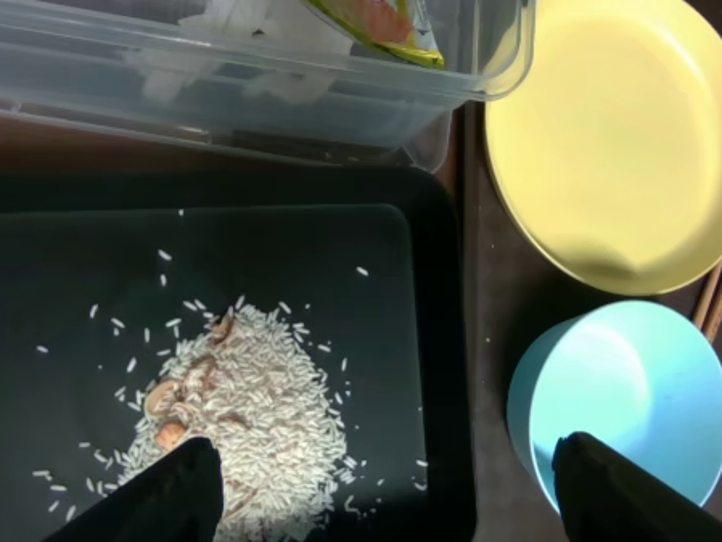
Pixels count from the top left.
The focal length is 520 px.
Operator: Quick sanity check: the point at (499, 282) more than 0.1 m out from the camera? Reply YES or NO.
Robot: YES
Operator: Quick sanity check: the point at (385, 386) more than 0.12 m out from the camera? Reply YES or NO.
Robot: YES
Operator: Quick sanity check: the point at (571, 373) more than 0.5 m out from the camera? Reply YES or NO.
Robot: NO
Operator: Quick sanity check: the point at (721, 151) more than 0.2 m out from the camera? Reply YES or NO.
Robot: YES
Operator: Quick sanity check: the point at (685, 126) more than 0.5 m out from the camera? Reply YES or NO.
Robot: NO
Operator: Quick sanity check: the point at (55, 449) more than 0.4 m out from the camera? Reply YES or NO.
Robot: NO
